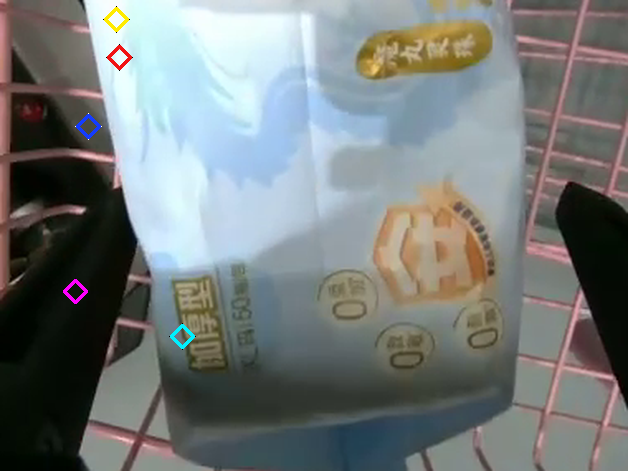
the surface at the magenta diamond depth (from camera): 10.1 centimeters
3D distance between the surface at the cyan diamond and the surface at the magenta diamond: 2.4 centimeters
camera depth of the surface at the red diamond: 10.0 centimeters
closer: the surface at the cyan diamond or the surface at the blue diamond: the surface at the cyan diamond
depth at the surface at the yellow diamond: 9.8 centimeters
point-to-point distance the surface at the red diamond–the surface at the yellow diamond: 0.7 centimeters
